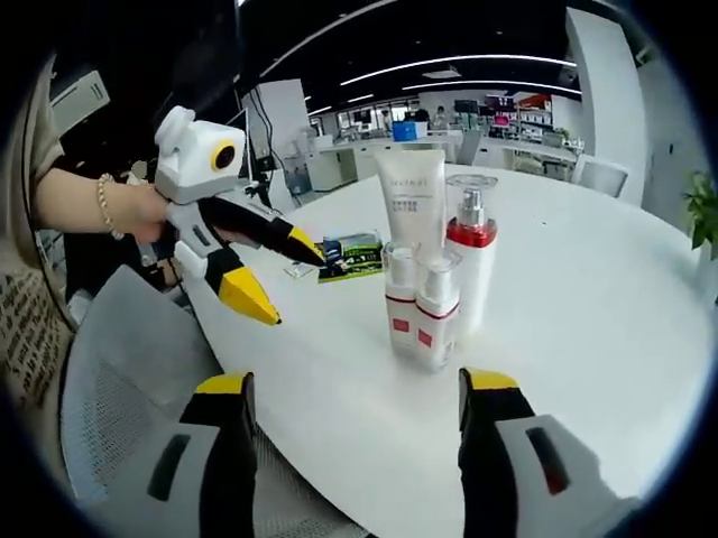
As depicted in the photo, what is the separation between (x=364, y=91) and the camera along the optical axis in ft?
14.81

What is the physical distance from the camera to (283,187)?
2.14 m

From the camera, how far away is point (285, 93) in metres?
3.50

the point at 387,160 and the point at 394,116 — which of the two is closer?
the point at 387,160

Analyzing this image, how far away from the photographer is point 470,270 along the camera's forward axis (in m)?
0.17

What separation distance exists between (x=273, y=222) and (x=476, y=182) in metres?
0.18

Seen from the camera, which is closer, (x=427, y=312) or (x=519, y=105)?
(x=427, y=312)

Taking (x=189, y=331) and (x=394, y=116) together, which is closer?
(x=189, y=331)

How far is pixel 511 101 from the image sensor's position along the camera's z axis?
9.636 ft

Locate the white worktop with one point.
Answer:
(583, 291)

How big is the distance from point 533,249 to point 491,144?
6.964 ft

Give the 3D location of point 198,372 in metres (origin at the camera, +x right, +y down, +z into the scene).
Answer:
(-0.214, 0.140, 0.243)

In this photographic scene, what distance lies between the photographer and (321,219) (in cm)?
62.3

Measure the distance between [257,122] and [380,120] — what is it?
9.506ft

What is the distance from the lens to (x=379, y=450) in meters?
0.15

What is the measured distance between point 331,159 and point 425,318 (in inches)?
151.05

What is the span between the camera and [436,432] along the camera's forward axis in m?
0.15

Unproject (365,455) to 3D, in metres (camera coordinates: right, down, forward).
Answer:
(0.007, 0.154, 0.149)
